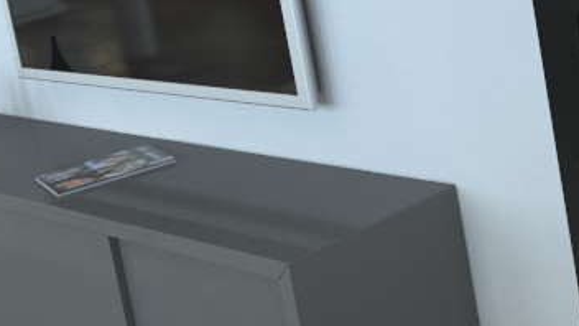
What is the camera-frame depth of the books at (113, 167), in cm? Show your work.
Opposite edges: (44, 188), (165, 152)
True size parallel to the image plane ≈ 30.7 cm
Size in pixels = sqrt((165 - 44)^2 + (188 - 152)^2) = 126 px
Focal length ≈ 1460 px
Distance from the camera = focal length * true size / size in pixels = 1460 * 30.7 / 126 = 355.7 cm
